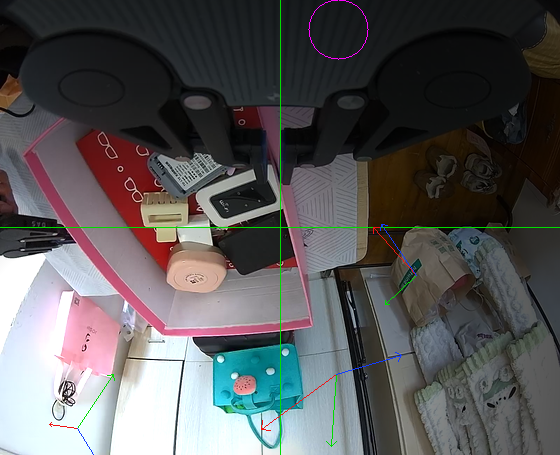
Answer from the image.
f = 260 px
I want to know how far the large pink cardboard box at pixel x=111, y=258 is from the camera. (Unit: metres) 0.248
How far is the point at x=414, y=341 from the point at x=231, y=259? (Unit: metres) 1.003
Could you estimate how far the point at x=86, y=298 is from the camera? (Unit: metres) 0.800
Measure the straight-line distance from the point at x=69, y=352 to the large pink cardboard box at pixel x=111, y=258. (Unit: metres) 0.779
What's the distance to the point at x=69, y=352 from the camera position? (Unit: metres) 0.642
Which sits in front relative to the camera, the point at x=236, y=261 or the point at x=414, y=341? point at x=236, y=261
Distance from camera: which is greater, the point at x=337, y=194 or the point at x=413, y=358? point at x=413, y=358
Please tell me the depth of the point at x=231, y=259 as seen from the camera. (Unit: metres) 0.327
